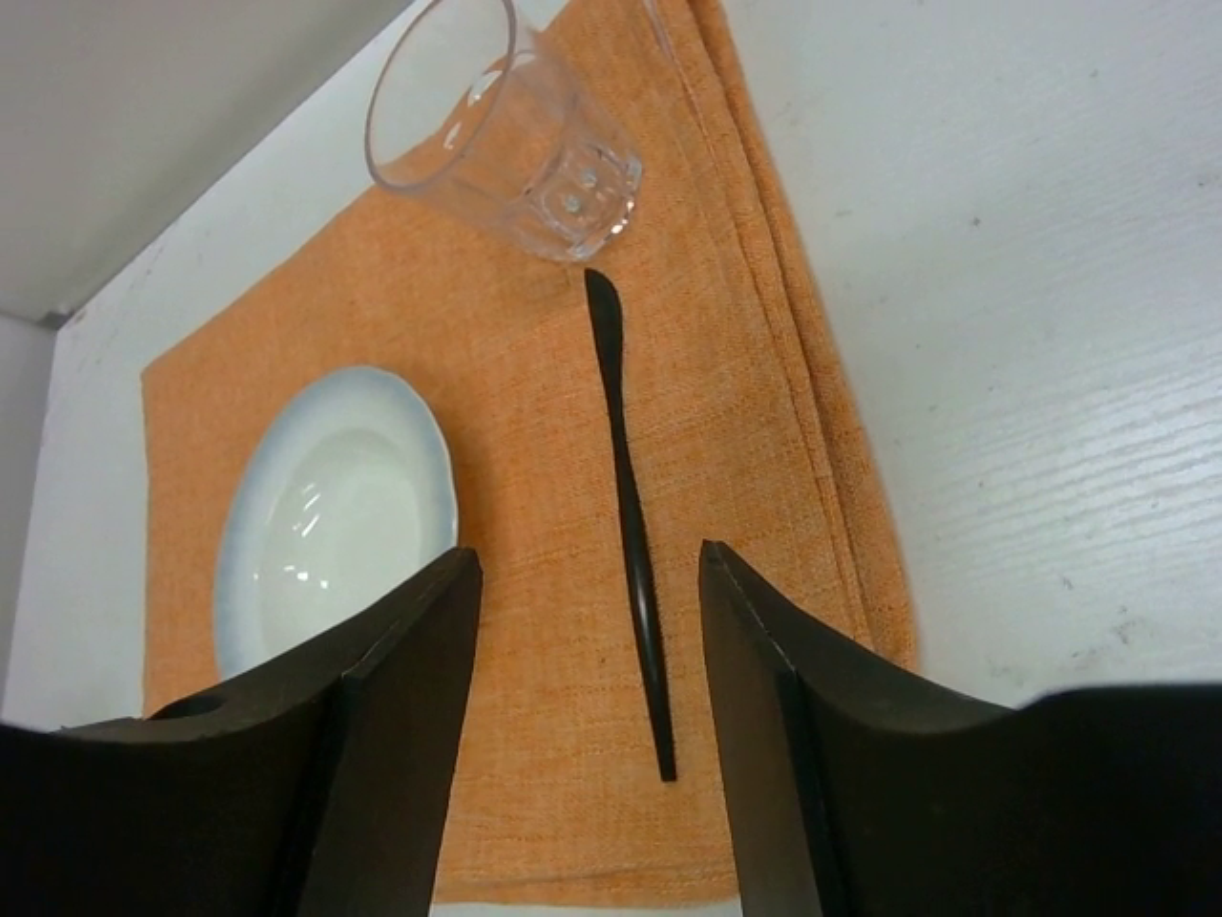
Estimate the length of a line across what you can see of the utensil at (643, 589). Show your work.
Actual span ≈ 20.4 cm
Opposite edges: (599, 272), (671, 783)
Span in pixels = √((671 - 599)² + (783 - 272)²) = 516 px
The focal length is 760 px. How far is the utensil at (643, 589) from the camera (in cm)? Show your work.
Distance from the camera = focal length × actual span / span in pixels = 760 × 20.4 / 516 = 30.0 cm
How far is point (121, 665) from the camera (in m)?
0.522
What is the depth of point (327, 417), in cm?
37.2
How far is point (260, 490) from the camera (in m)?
0.394
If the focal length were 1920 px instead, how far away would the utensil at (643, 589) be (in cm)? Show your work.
Distance from the camera = focal length × actual span / span in pixels = 1920 × 20.4 / 516 = 75.9 cm
